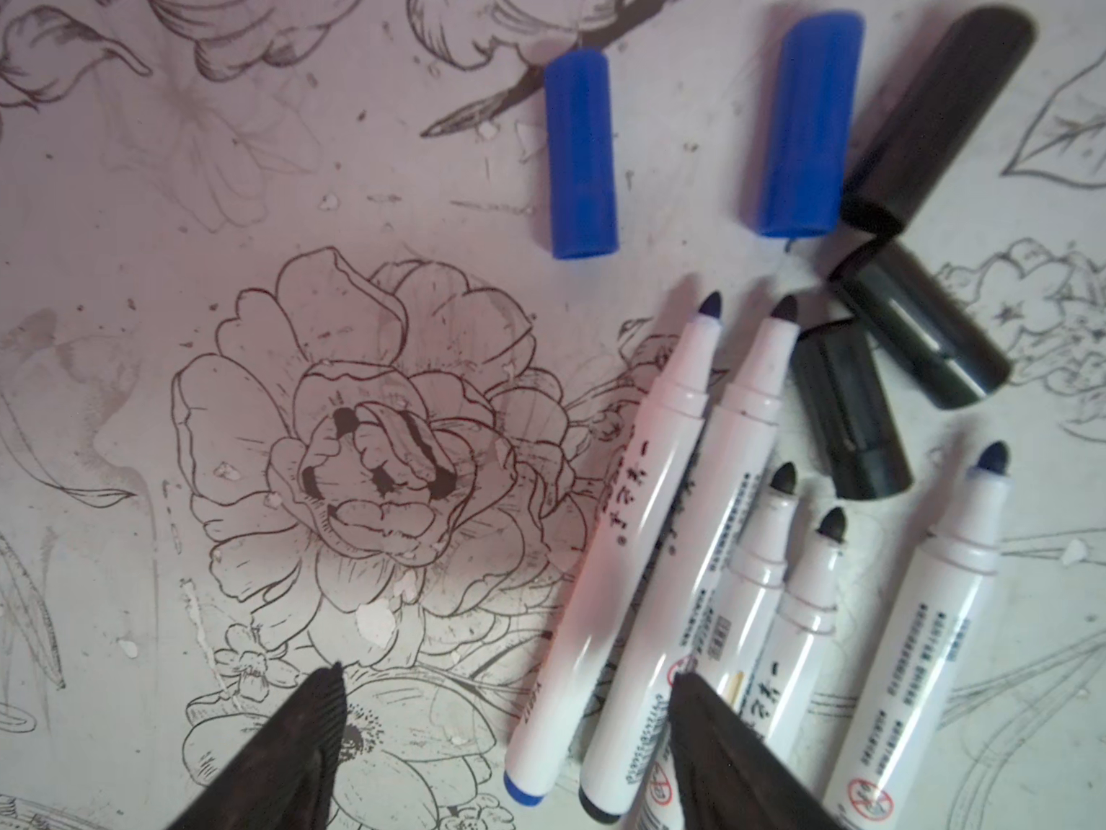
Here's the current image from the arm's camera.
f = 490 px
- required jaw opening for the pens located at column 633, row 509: 1.4cm.
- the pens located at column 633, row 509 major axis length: 13.0cm.
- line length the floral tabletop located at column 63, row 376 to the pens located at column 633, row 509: 15.2cm.
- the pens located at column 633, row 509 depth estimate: 11.0cm.
